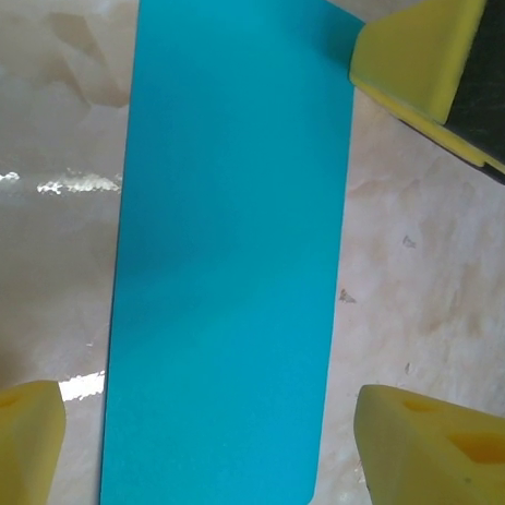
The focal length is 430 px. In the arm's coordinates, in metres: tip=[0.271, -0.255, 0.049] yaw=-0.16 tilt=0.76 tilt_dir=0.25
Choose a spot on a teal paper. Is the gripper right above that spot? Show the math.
Teal paper: at (241, 120)
Going straight down, the gripper lands at: (128, 353)
Error right in the image ~ 0.041 m
Error up in the image ~ 0.066 m
Image right, in the arm's axes = (cos(yaw), sin(yaw)) = (cos(-0.16), sin(-0.16)) = (0.987, -0.159)
Image up, in the arm's axes = (-sin(yaw), cos(yaw)) = (0.159, 0.987)
Move = error right * image right + error up * image up = 0.041 * (0.987, -0.159) + 0.066 * (0.159, 0.987) = (0.051, 0.059) m
New position = tip + move = (0.271, -0.255) + (0.051, 0.059) = (0.322, -0.196) m
Distance to move = sqrt(0.051**2 + 0.059**2) = 0.078 m
Lined up (within 0.02 m)? 0.078 >= 0.02, so no
